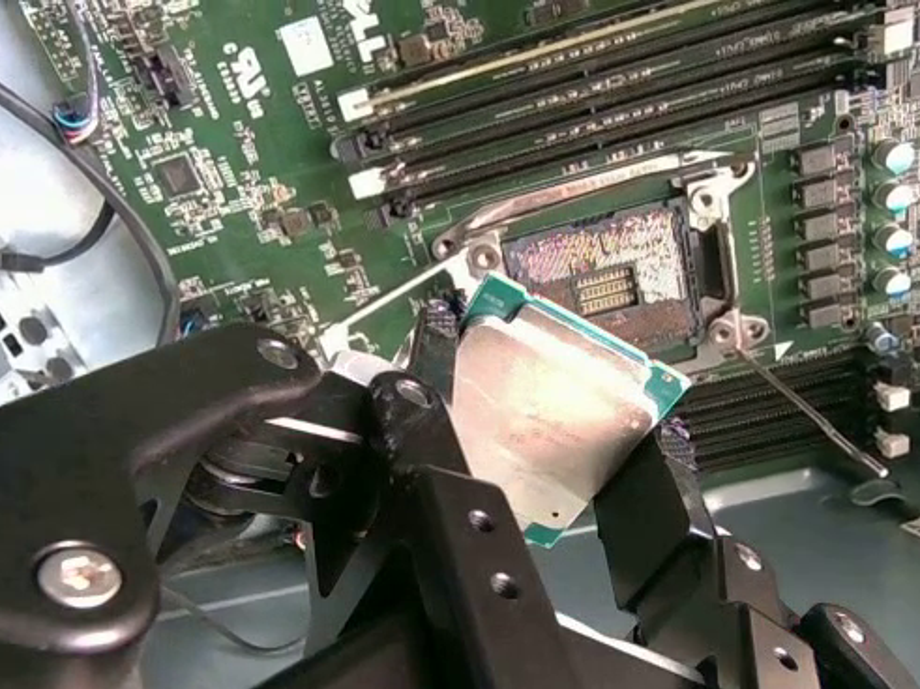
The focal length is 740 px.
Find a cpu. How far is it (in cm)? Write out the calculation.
Pixel: (561, 401)
Endpoints: (463, 331), (617, 465)
Size in the image = √((617 − 463)² + (465 − 331)²) = 204 px
Actual size ≈ 4.1 cm
Distance from the camera = focal length × actual size ÷ size in the image = 740 × 4.1 ÷ 204 = 14.9 cm
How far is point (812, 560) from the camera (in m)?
0.253
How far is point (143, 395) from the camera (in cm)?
8.8
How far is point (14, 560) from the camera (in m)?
0.062
